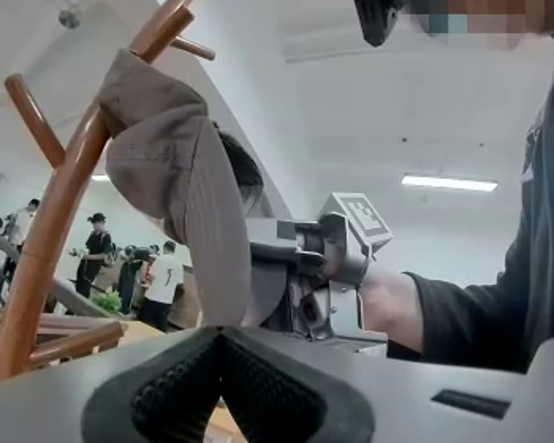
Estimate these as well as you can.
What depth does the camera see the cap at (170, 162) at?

0.12 m

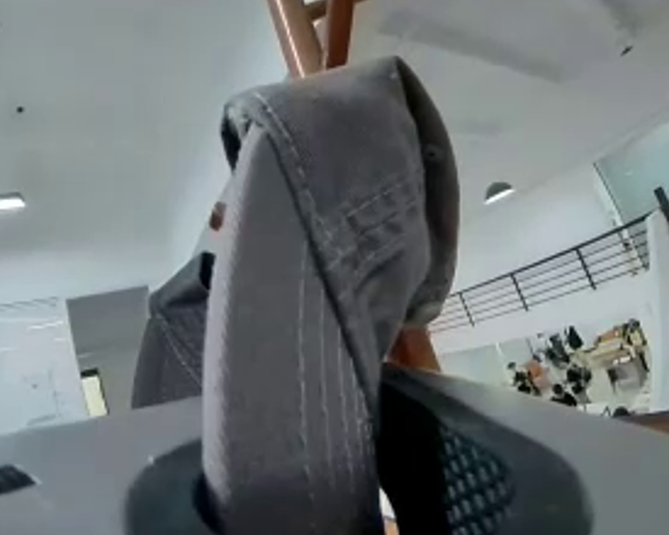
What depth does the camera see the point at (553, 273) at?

5.82 m

